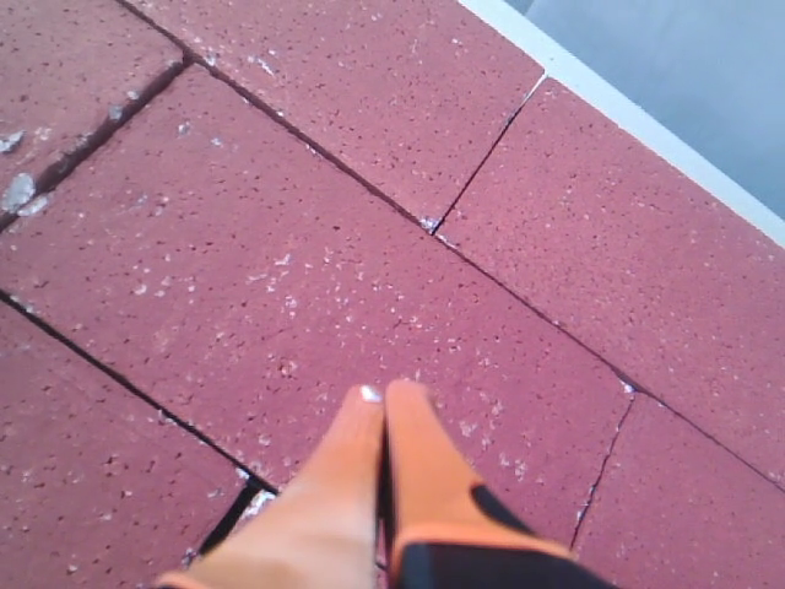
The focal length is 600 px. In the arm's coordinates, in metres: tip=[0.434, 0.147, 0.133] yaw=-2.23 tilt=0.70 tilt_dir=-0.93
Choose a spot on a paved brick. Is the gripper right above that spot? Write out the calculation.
Paved brick: at (205, 254)
Going straight down, the gripper lands at: (316, 443)
Offset right in the image ≈ -0.046 m
Offset up in the image ≈ 0.067 m
Image right, in the arm's axes = (cos(yaw), sin(yaw)) = (cos(-2.23), sin(-2.23)) = (-0.612, -0.790)
Image up, in the arm's axes = (-sin(yaw), cos(yaw)) = (0.790, -0.612)
Move = offset right × image right + offset up × image up = -0.046 × (-0.612, -0.790) + 0.067 × (0.790, -0.612) = (0.081, -0.005) m
Goal = tip + move = (0.434, 0.147) + (0.081, -0.005) = (0.515, 0.142) m
Length of the move = √(0.081² + (-0.005)²) = 0.081 m
Lined up (within 0.02 m)? 0.081 ≥ 0.02, so no
